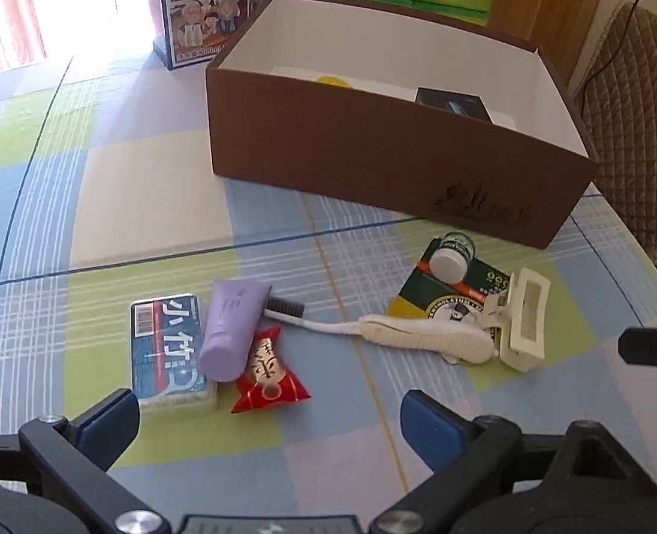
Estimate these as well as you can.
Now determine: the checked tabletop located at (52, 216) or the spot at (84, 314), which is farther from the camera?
The checked tabletop located at (52, 216) lies farther out.

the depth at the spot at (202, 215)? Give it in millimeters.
It's roughly 391 mm from the lens.

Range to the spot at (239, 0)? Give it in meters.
0.520 m, roughly.

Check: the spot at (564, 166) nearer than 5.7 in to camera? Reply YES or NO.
NO.

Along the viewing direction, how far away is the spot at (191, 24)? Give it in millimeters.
It's about 512 mm away.

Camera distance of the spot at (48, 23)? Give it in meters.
The camera is 1.114 m from the spot at (48, 23).

